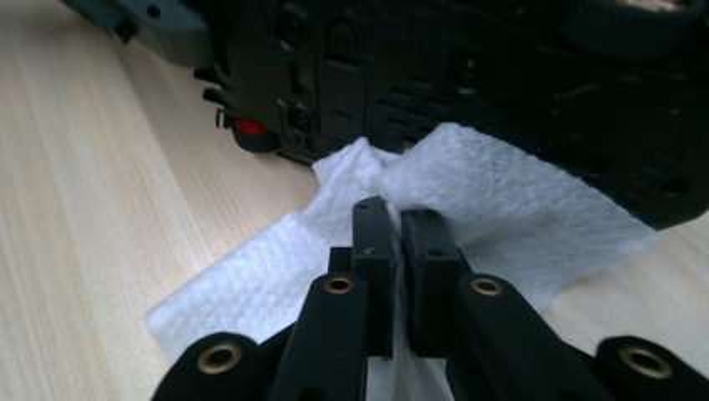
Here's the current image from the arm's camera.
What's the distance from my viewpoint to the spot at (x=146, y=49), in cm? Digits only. 17.8
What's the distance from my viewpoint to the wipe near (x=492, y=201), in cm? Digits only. 8.5
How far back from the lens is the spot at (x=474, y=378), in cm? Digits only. 6.3
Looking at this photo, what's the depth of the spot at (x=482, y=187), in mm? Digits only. 89
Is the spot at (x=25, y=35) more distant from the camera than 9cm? Yes.
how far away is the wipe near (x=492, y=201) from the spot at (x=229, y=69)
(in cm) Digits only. 8.4
